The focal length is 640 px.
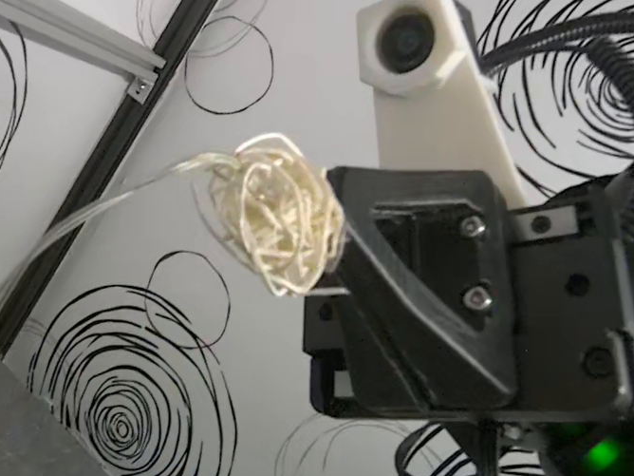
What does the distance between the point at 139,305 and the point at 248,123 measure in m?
0.266

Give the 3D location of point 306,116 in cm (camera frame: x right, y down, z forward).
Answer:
(-1.8, -13.7, 77.0)

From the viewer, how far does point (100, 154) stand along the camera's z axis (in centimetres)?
79.7

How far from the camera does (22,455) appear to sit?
26.85 inches

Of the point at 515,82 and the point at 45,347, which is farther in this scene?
the point at 45,347

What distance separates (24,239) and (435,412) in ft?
2.329

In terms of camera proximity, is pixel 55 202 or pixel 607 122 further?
pixel 55 202

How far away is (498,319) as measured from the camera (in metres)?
0.197

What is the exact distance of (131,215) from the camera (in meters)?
0.818

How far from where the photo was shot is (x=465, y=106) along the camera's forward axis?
24.0 centimetres

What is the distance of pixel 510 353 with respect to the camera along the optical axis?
0.641 ft

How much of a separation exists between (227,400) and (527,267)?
63.9 cm

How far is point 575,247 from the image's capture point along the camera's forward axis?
0.212 meters

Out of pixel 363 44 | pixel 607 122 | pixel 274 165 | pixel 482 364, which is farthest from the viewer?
pixel 607 122

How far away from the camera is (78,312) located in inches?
32.95

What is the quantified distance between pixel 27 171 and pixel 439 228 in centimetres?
62.3

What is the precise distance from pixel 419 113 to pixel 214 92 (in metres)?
0.586

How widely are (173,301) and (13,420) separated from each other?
0.771 feet

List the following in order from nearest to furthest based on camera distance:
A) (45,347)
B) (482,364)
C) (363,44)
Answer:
(482,364) → (363,44) → (45,347)

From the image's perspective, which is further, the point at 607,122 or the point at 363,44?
the point at 607,122

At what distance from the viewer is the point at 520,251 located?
0.216 meters

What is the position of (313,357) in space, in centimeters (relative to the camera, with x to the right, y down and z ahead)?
(-0.3, 4.1, 24.0)

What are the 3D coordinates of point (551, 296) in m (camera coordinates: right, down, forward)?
(0.066, 0.016, 0.207)
